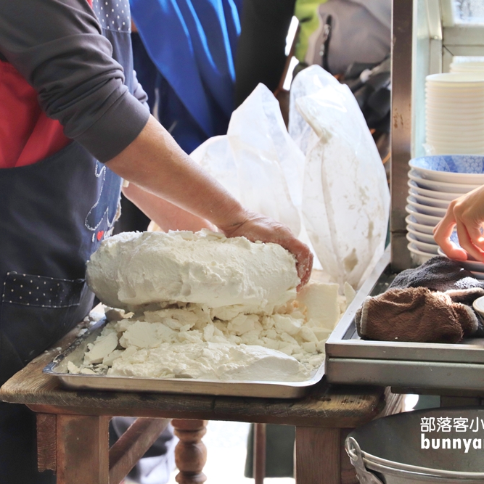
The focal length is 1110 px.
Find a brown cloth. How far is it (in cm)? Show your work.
Location: (414, 316)
Endpoints: (356, 315), (477, 321)
Size in the image = √((477 - 356)² + (321 - 315)²) = 121 px
Physical size ≈ 17.3 cm
Depth = focal length × physical size / size in the image = 1110 × 17.3 / 121 = 158.7 cm
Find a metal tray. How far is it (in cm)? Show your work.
Location: (167, 383)
Endpoints: (47, 366), (306, 392)
Size in the image = √((306 - 47)² + (392 - 366)²) = 260 px
Physical size ≈ 37.5 cm
Depth = focal length × physical size / size in the image = 1110 × 37.5 / 260 = 160.1 cm
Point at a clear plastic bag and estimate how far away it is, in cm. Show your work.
Location: (343, 183)
Endpoints: (323, 70), (356, 286)
Size in the image = √((356 - 323)² + (286 - 70)²) = 219 px
Physical size ≈ 43.6 cm
Depth = focal length × physical size / size in the image = 1110 × 43.6 / 219 = 221.0 cm
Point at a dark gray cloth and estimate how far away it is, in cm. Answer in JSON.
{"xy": [445, 280], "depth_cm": 173.8}
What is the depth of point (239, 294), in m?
1.719
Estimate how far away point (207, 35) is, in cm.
284.7
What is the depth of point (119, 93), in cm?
167.1
